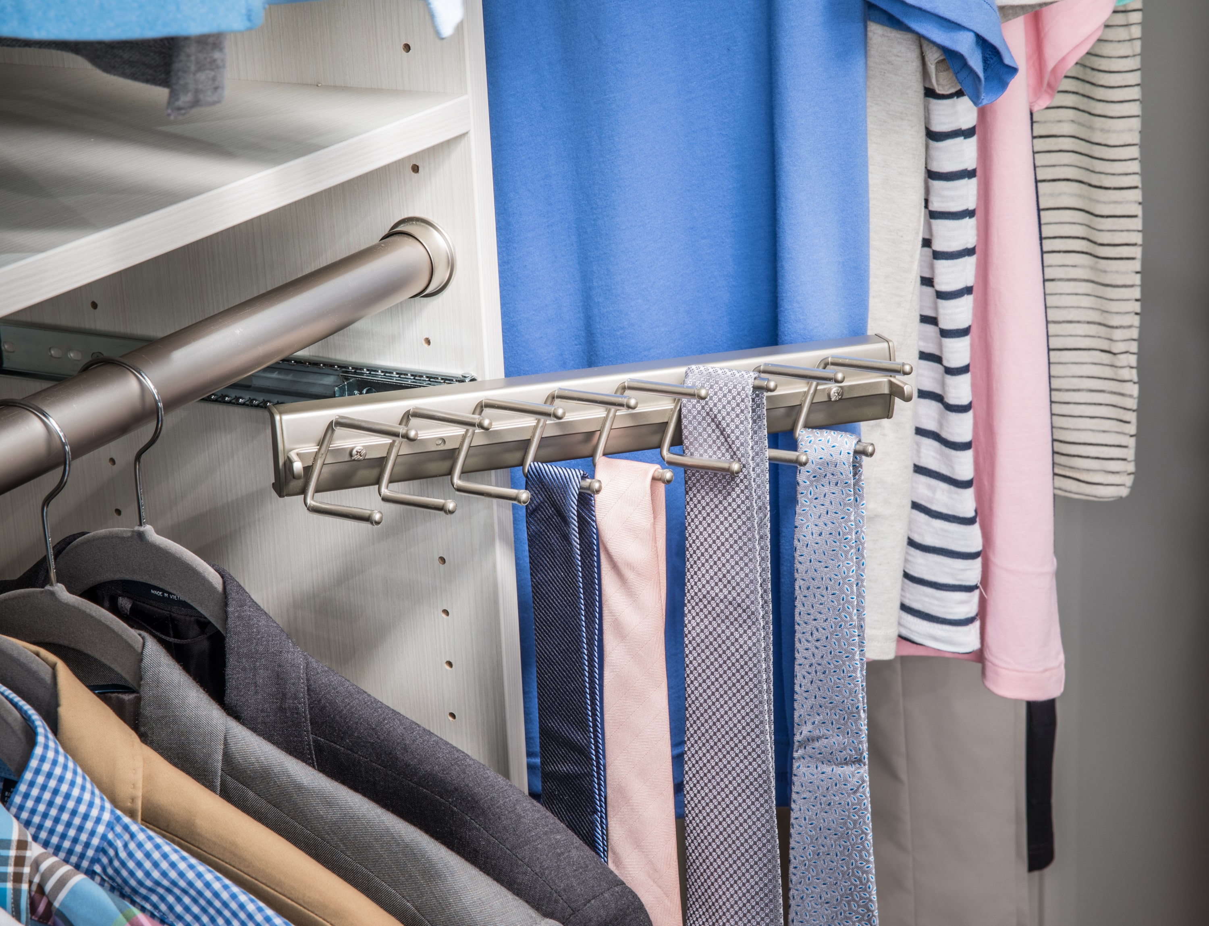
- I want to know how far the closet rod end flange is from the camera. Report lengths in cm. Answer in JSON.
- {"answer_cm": 98.0}
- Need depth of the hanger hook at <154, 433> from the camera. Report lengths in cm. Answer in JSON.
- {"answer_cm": 84.4}
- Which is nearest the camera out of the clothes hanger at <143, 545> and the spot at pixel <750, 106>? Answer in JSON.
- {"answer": "clothes hanger at <143, 545>"}
